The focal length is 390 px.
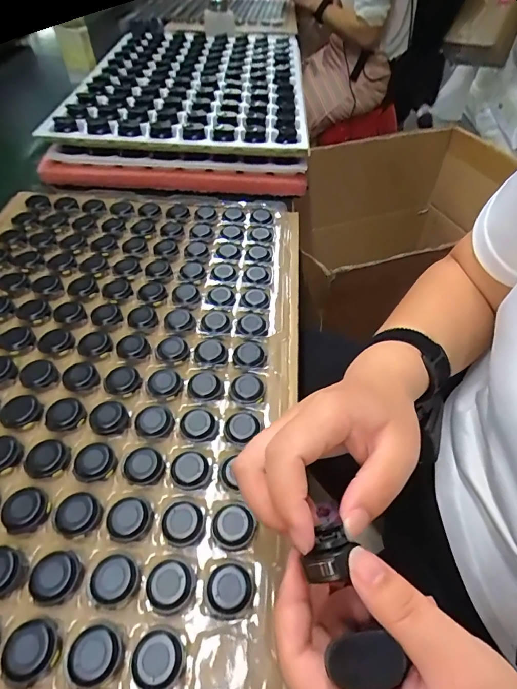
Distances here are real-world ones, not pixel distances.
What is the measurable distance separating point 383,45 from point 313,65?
8.45 inches

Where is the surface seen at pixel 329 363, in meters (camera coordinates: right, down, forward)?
(0.124, 0.034, 0.693)

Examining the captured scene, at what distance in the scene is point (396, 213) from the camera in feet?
3.49

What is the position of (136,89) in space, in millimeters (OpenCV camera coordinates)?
(-185, -384, 593)

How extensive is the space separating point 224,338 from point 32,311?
0.19 metres

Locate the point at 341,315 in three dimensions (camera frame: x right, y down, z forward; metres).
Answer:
(0.140, -0.049, 0.666)

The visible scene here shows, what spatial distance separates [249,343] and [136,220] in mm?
247

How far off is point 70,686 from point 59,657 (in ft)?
0.06

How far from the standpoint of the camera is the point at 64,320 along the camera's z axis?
0.38 m

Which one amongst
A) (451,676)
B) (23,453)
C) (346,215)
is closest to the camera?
(451,676)

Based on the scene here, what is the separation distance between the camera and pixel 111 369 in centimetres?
34.9

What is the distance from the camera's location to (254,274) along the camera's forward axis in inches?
17.20

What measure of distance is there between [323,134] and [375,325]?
927mm

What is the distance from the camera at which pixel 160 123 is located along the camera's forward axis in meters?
0.53

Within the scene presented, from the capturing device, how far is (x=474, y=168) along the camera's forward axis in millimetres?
1010

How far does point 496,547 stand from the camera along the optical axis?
0.29 m

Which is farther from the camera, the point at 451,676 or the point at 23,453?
the point at 23,453

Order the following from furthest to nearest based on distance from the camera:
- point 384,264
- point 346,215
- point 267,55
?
point 346,215, point 267,55, point 384,264

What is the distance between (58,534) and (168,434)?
0.320 feet

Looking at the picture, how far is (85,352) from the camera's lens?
1.172ft

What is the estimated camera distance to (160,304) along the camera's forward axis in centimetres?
41.0

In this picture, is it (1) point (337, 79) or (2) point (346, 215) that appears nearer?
(2) point (346, 215)

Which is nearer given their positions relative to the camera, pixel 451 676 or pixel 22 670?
pixel 451 676
